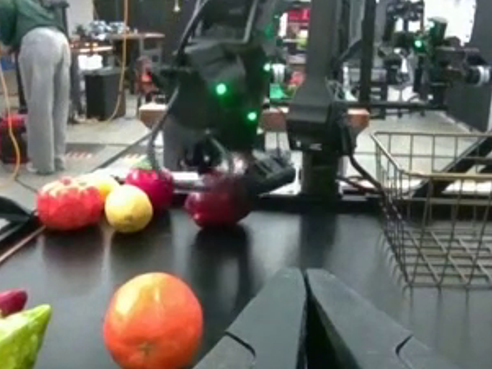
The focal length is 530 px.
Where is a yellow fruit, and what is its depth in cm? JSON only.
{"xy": [128, 204], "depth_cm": 65.1}
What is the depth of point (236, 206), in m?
0.663
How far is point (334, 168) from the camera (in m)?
0.753
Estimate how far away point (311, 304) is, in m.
0.088
